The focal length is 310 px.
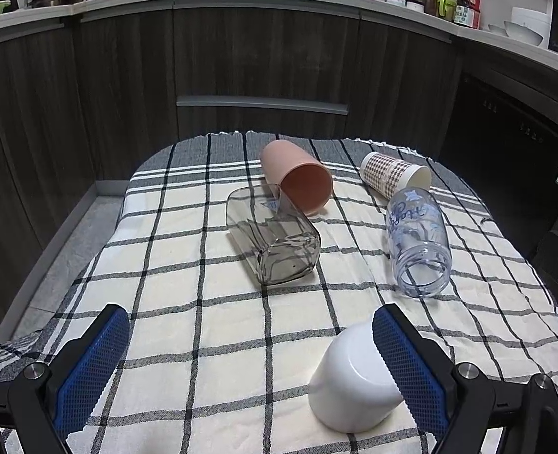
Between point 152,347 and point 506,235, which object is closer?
point 152,347

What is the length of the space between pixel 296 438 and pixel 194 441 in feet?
0.232

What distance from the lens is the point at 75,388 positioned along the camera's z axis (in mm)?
60

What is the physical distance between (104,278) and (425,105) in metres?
1.133

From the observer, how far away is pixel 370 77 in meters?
0.927

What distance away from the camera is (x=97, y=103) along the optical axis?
915 mm

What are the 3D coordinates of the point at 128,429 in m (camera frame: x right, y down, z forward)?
(-0.101, 0.143, 0.161)

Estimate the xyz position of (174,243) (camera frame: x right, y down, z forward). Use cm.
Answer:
(-11.5, 1.8, 32.4)

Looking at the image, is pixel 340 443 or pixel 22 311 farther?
pixel 22 311

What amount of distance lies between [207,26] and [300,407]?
3.274 feet

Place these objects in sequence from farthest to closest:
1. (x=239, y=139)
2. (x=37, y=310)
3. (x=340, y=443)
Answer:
(x=37, y=310)
(x=239, y=139)
(x=340, y=443)

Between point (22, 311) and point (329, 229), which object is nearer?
point (329, 229)

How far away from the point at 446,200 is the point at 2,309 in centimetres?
105.8

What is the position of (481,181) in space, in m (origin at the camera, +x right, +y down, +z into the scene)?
(0.656, -0.141, 0.830)

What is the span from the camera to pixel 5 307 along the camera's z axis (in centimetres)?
56.7

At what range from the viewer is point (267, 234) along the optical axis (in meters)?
0.273

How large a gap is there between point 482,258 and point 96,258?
1.577 feet

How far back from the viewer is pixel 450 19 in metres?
0.868

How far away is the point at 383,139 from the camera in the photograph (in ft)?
3.517

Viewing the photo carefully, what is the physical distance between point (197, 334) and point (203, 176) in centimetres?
26.5

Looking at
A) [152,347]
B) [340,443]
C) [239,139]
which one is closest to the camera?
[340,443]

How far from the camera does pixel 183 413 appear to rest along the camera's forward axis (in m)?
0.182

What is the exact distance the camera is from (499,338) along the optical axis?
250mm
